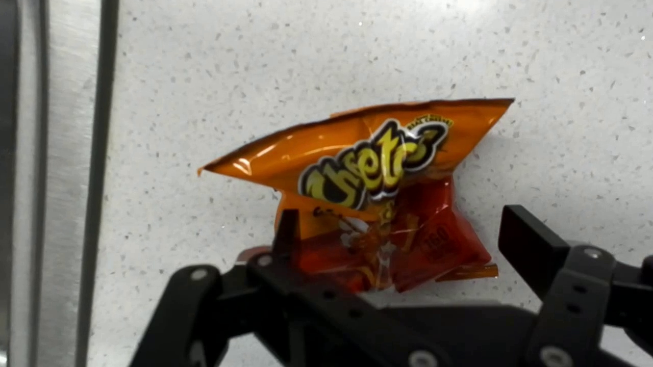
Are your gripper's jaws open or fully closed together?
They are open, with a gap between the two sides.
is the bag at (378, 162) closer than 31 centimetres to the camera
yes
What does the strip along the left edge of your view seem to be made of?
It seems to be made of metal, with a brushed silvery look.
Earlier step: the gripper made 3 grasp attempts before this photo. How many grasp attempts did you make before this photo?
3 attempts
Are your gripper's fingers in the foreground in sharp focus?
No, the dark gripper parts in the foreground look somewhat blurry.
